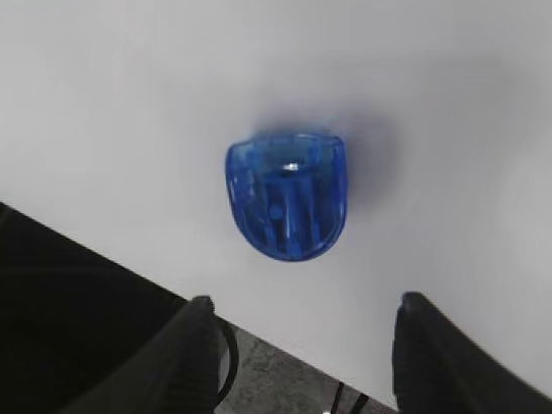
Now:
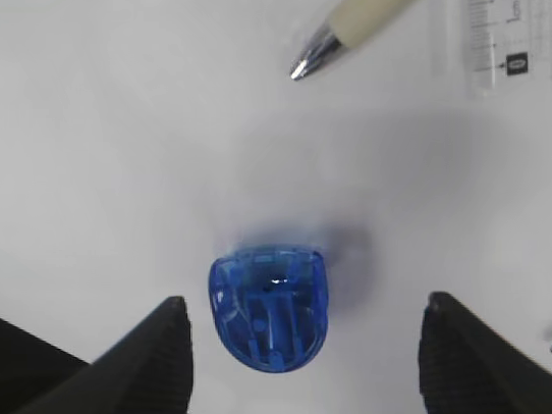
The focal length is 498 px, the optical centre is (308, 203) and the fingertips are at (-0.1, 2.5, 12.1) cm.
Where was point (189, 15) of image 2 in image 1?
out of view
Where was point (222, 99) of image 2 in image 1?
out of view
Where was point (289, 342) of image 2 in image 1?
[307, 229]
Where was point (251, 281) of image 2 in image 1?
[268, 165]
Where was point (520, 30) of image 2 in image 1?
out of view
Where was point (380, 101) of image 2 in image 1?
out of view
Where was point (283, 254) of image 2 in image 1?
[302, 137]
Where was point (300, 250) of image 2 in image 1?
[320, 134]
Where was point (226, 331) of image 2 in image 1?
[243, 217]
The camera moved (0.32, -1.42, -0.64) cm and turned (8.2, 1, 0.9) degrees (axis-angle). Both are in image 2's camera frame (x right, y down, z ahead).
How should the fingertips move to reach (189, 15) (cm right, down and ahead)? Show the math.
Match in image 1: out of view, so can't triangulate
Estimated depth ≈ 13.9 cm
Right of the camera = (x − centre x) × depth ÷ focal length = (189 − 308) × 13.9 ÷ 498 = -3.3 cm
Down from the camera = (y − centre y) × depth ÷ focal length = (15 − 203) × 13.9 ÷ 498 = -5.2 cm
Offset = (right, down, depth) − fingertips = (-3.3, -5.2, 13.9) − (-0.1, 2.5, 12.1) = (-3.2, -7.7, 1.8) cm
Is that point where the fingertips would close? no
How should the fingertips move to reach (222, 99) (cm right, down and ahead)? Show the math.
Match in image 1: out of view, so can't triangulate
Estimated depth ≈ 14.8 cm
Right of the camera = (x − centre x) × depth ÷ focal length = (222 − 308) × 14.8 ÷ 498 = -2.6 cm
Down from the camera = (y − centre y) × depth ÷ focal length = (99 − 203) × 14.8 ÷ 498 = -3.1 cm
Offset = (right, down, depth) − fingertips = (-2.6, -3.1, 14.8) − (-0.1, 2.5, 12.1) = (-2.5, -5.6, 2.7) cm
Is that point where the fingertips would close? no
